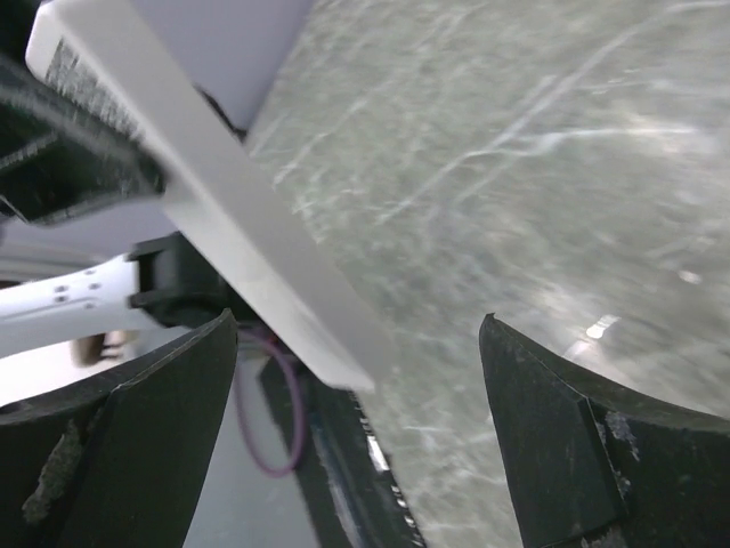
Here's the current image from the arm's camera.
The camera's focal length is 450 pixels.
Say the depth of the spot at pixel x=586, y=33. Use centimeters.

28.8 centimeters

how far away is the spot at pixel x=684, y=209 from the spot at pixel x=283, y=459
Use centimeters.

41.7 centimeters

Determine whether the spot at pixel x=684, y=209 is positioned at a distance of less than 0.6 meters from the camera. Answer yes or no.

yes

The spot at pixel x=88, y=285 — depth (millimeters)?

396 millimeters

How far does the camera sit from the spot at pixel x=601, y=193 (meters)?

0.270 meters

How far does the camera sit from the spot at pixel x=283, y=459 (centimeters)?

46.8 centimeters

